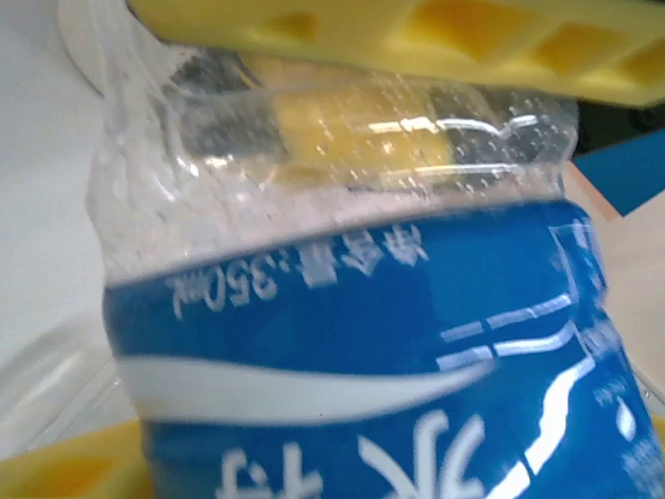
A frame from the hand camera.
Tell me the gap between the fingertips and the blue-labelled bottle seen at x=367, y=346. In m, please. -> Roughly 0.049 metres.
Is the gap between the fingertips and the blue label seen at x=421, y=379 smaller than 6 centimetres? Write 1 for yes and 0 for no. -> 1
